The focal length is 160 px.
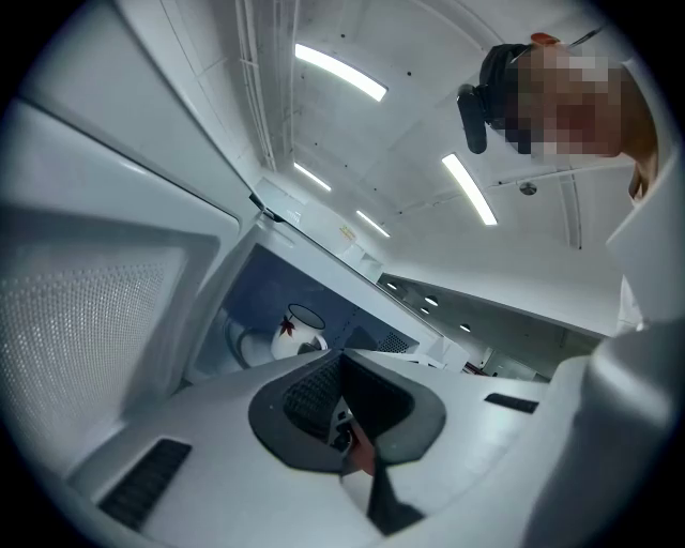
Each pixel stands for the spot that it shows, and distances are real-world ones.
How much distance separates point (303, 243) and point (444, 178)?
3660mm

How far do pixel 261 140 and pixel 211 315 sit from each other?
514.1 cm

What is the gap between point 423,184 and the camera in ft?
10.22

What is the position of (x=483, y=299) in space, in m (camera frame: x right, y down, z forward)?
(2.747, 0.543, 2.531)

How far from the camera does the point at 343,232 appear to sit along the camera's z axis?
218 millimetres

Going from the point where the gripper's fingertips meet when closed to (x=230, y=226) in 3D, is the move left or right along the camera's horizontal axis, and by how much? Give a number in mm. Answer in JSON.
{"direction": "left", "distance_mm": 80}

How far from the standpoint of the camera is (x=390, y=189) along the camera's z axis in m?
3.99

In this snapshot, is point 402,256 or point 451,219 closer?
point 451,219

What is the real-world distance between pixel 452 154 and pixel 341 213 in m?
4.25

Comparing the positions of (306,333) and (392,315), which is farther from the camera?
(306,333)

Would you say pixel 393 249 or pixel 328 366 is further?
pixel 393 249

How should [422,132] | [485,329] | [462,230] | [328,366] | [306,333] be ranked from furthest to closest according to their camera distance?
[485,329]
[462,230]
[422,132]
[306,333]
[328,366]

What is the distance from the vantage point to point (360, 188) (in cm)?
476.2

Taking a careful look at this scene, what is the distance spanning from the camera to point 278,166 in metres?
4.87

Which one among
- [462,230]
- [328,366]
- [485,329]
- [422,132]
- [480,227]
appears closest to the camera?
[328,366]

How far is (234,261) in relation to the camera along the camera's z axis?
134 millimetres

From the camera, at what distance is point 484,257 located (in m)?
2.79

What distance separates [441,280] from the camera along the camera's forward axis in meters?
3.60

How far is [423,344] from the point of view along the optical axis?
241 mm

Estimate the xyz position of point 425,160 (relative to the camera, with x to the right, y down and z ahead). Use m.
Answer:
(1.596, -2.127, 2.525)

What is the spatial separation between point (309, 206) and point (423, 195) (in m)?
4.14

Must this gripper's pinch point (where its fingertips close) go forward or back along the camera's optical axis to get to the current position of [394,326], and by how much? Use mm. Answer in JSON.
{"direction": "forward", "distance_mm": 105}

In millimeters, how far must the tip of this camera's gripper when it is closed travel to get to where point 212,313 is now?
143

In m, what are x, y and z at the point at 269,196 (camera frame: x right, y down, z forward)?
(-2.402, -2.487, 4.819)

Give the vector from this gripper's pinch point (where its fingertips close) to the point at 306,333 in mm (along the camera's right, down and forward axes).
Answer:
(-64, 46, 136)

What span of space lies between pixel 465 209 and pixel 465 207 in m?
0.07

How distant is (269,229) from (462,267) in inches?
164.82
